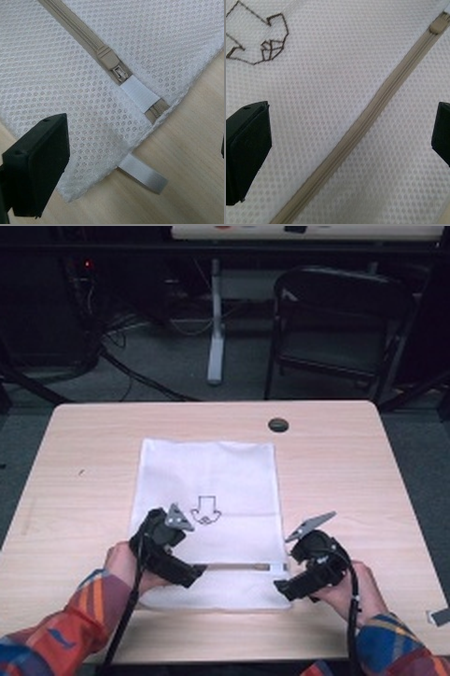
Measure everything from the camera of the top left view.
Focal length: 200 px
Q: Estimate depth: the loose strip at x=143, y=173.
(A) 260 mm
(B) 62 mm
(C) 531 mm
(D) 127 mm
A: (D) 127 mm
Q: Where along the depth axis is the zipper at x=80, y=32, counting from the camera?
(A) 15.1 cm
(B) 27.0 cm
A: (A) 15.1 cm
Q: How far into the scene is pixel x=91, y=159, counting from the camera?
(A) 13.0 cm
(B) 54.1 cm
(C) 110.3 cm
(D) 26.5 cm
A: (A) 13.0 cm
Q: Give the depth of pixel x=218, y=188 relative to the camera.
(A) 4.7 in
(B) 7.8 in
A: (A) 4.7 in
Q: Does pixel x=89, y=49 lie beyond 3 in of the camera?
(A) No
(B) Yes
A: (B) Yes
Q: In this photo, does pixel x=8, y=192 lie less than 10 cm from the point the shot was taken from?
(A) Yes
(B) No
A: (A) Yes
